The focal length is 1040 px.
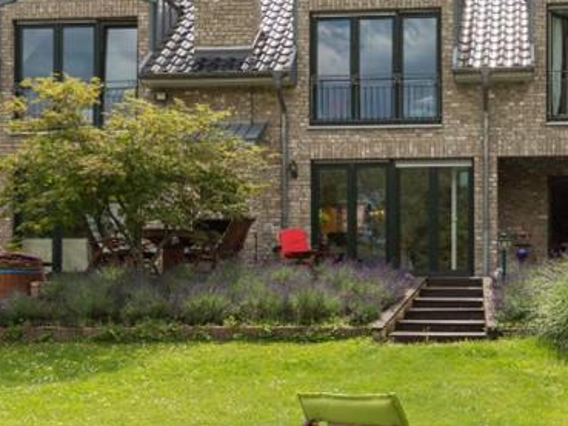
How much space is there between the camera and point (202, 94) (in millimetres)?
20302

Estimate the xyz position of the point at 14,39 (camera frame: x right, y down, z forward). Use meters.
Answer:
(-5.18, -3.37, 21.28)

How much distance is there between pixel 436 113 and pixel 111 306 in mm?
7836

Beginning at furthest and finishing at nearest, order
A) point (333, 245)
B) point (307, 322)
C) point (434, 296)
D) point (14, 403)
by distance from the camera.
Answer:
point (333, 245) > point (434, 296) > point (307, 322) > point (14, 403)

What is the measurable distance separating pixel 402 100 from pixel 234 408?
11.1 meters

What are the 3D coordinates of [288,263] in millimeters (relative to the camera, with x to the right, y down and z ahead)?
(97, 819, 16723)

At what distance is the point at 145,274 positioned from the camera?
1529 centimetres

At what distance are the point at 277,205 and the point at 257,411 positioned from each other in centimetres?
1064

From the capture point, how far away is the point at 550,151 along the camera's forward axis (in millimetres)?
18615

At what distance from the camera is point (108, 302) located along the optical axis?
14250 mm

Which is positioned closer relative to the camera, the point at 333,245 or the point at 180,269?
the point at 180,269

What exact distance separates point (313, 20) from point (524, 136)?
4574mm

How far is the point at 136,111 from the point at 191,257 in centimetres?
240

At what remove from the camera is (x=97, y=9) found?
20927mm

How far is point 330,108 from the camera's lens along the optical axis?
1975cm

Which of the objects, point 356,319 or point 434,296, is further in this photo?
point 434,296

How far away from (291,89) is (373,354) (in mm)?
8796

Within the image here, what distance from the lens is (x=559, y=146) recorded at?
61.0 feet

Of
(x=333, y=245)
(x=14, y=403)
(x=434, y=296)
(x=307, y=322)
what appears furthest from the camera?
(x=333, y=245)

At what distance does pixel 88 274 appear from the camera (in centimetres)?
1593

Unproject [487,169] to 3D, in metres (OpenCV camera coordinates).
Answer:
(3.74, -0.80, 18.78)

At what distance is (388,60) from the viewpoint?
1964 centimetres

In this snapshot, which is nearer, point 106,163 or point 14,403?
point 14,403
